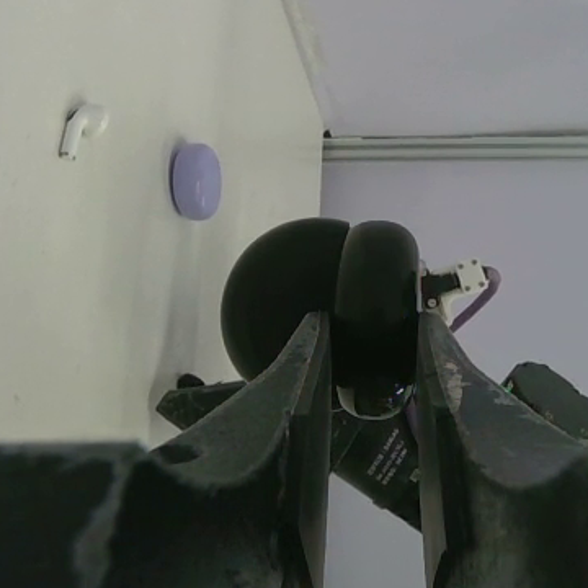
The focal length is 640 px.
(1) Which would survive longer if the image were gradually cropped from the right: the lilac disc or the white earbud at (x=89, y=120)?
A) the white earbud B) the lilac disc
Solution: A)
(2) If the lilac disc slides left in the image, does the sideways gap between it and the white earbud at (x=89, y=120) get smaller?
A) no B) yes
Solution: B)
